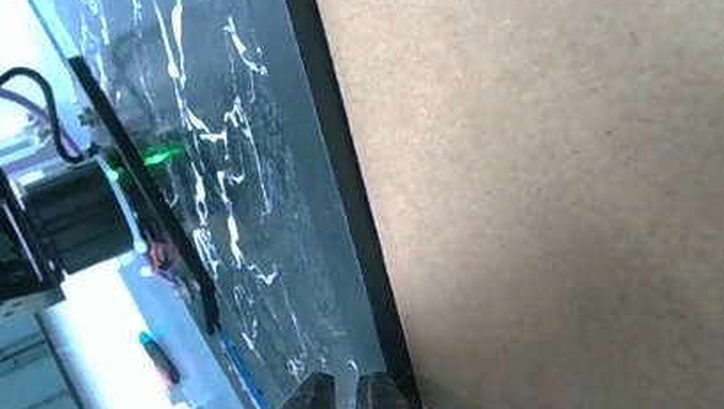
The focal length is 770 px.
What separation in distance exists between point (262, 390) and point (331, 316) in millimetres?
200

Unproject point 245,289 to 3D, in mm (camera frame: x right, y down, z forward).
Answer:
(-52, 39, 343)

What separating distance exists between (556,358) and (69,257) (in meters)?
0.409

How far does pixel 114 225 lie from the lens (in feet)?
1.538

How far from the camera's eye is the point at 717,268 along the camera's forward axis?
0.070 meters

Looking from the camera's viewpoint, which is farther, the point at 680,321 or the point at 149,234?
the point at 149,234

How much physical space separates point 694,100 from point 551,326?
0.141 ft

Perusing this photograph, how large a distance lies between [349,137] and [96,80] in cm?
38.8

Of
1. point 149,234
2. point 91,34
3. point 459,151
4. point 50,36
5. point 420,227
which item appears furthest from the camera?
point 50,36

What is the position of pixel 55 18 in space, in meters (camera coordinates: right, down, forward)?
(-0.204, -0.122, 0.533)

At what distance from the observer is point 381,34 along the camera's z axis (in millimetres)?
111

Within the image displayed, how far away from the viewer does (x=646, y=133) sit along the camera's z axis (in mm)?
72

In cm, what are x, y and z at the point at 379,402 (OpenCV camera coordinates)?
(0.3, 3.2, 12.0)

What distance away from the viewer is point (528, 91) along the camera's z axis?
0.280ft

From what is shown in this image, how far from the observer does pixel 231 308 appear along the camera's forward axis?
0.397m

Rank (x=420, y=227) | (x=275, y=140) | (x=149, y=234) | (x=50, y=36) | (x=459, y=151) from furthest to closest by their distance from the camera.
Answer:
(x=50, y=36), (x=149, y=234), (x=275, y=140), (x=420, y=227), (x=459, y=151)

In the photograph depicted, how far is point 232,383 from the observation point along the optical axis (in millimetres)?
488

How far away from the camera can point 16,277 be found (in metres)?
0.435

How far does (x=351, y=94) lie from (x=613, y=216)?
0.190ft

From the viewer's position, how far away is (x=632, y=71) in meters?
0.071

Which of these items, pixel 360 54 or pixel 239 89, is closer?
pixel 360 54

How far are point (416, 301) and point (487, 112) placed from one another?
52mm

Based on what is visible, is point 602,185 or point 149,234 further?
point 149,234
